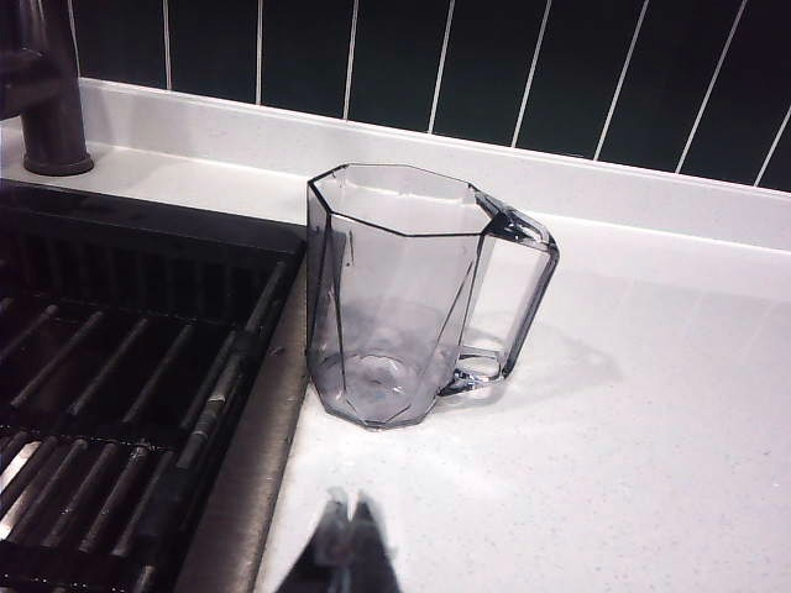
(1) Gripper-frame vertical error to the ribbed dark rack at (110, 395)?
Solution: It's 0.147 meters down.
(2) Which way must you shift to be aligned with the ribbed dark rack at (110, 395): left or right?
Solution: That's left.
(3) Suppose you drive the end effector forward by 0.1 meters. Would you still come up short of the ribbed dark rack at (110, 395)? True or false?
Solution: True.
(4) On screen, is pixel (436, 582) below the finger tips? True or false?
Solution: True.
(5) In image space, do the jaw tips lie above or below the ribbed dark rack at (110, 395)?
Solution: The jaw tips appear below the ribbed dark rack at (110, 395) in the picture.
